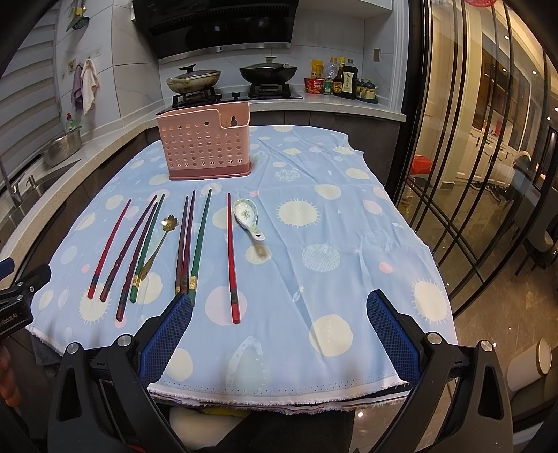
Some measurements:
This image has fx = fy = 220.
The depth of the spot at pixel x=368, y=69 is 106.2 centimeters.
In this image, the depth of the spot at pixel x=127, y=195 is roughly 38.5 centimeters.
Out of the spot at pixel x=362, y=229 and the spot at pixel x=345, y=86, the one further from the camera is the spot at pixel x=345, y=86.
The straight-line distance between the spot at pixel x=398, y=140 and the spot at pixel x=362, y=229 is 100.2 centimeters.
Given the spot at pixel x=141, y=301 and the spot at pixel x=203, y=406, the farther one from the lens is the spot at pixel x=141, y=301.
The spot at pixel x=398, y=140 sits 99.3 centimeters from the camera.
